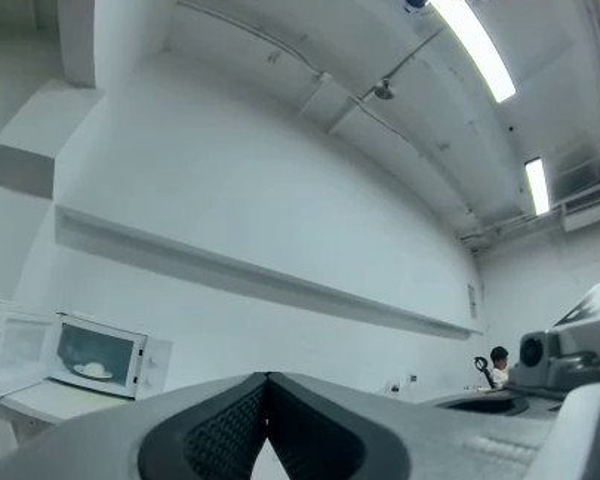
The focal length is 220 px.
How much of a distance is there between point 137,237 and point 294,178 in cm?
115.0

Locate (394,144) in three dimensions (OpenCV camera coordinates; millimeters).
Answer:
(1057, -1064, 2364)

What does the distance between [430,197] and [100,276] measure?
3.680 meters

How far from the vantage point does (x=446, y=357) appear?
247.8 cm

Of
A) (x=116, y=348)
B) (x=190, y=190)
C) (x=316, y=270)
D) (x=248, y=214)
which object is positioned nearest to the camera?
(x=116, y=348)

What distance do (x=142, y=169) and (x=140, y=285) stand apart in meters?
0.637

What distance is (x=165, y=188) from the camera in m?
1.077

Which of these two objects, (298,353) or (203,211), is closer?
(203,211)

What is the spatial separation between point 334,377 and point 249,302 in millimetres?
839

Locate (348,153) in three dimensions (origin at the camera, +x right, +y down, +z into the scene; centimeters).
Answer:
(52.0, -91.1, 230.5)

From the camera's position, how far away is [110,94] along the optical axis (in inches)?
38.57

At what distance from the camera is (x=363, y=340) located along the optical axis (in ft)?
5.644

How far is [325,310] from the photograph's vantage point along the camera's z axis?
1.598m

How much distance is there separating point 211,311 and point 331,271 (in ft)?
2.774

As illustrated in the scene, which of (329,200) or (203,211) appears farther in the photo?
(329,200)

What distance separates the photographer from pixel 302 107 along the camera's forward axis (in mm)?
1977

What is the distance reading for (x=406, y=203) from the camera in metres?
2.714

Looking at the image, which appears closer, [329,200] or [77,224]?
[77,224]

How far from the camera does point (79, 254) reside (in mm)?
830

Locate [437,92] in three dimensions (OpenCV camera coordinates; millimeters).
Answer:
(1404, -1496, 1927)

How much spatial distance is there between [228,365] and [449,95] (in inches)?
119.24

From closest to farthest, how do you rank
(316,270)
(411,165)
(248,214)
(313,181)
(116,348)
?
(116,348) < (248,214) < (316,270) < (313,181) < (411,165)

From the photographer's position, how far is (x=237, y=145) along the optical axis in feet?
4.868
